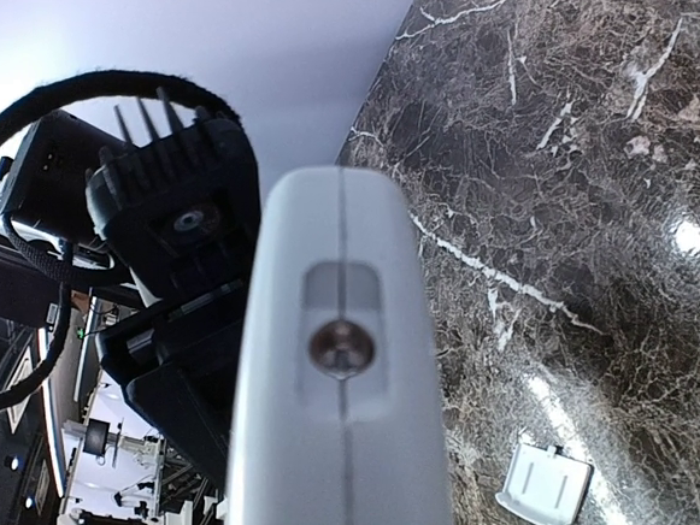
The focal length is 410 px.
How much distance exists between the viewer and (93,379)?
0.96 m

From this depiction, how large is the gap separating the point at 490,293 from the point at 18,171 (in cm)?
26.8

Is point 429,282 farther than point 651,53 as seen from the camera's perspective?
Yes

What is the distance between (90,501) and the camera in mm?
2547

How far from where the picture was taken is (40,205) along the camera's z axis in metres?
0.14

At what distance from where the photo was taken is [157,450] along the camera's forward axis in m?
2.73

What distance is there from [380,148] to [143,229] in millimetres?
453

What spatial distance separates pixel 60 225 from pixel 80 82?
105 millimetres

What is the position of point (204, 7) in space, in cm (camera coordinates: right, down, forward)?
(-22.2, -39.5, 52.8)

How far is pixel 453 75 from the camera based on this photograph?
0.38 metres

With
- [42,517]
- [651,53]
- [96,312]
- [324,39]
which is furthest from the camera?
[42,517]

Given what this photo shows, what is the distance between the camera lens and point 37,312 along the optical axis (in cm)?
82.5

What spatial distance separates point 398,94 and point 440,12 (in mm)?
122

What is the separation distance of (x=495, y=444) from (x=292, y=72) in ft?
1.95

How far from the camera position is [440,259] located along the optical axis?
1.061ft

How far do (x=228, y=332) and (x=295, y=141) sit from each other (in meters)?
0.59

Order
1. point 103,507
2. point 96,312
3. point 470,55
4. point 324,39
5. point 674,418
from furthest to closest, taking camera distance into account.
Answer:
point 103,507 → point 96,312 → point 324,39 → point 470,55 → point 674,418

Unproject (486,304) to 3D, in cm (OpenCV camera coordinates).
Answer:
(8.9, 2.7, 26.0)

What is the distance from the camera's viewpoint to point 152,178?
0.231 feet

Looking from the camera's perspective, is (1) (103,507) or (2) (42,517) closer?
(1) (103,507)

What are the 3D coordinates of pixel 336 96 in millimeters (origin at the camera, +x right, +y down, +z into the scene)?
(-20, -271, 640)

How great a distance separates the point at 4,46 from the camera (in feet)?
1.53

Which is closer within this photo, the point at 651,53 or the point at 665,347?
the point at 665,347
